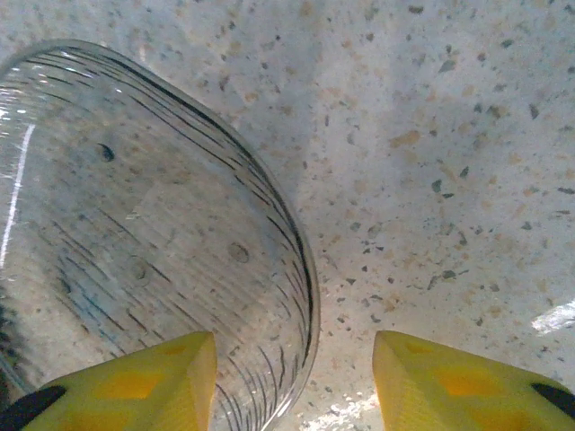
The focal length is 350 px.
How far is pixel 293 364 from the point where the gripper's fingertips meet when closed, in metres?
0.030

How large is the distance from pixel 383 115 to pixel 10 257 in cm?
17.7

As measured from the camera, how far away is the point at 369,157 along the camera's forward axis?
9.6 centimetres

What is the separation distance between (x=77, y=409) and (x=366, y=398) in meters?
0.085

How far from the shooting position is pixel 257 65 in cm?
10.2

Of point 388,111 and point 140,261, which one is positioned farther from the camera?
point 140,261

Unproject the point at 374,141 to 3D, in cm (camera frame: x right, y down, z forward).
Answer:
(2.3, -2.1, 9.5)

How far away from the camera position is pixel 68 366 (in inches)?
6.50

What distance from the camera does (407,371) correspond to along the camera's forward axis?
6.8 centimetres

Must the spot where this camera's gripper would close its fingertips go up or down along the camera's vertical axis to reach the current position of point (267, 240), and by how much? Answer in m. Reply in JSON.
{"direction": "up", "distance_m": 0.028}

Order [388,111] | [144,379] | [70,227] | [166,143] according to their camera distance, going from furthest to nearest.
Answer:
[70,227]
[166,143]
[388,111]
[144,379]

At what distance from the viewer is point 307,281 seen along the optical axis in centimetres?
11.0

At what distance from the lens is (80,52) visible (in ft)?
0.408

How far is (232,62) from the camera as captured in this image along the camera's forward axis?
0.105 m

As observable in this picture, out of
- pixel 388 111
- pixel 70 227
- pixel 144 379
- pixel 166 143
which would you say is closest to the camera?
pixel 144 379

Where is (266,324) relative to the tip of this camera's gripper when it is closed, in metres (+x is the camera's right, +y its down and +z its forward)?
(-0.009, 0.001, 0.026)

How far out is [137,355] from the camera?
0.252ft

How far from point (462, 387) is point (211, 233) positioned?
0.276ft

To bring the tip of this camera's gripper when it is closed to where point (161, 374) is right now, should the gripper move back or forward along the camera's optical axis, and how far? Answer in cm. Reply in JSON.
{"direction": "back", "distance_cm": 2.4}

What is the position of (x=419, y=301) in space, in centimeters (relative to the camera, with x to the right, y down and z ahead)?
(3.7, 2.3, 9.9)

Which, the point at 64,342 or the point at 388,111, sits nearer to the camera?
the point at 388,111

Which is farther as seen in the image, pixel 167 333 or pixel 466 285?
pixel 167 333

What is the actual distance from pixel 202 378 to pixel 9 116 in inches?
5.50

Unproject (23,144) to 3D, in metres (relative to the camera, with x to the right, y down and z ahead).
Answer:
(-0.110, -0.031, 0.145)

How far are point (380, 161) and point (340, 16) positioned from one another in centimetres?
3.9

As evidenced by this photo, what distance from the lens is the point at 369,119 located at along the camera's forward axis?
94 mm
